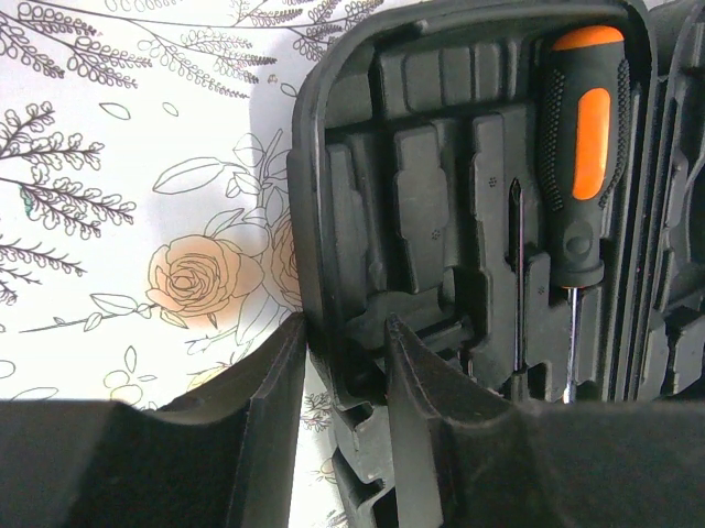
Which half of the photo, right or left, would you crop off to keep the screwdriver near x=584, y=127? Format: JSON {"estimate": "left"}
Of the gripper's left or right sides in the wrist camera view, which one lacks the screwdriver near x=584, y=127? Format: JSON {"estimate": "left"}
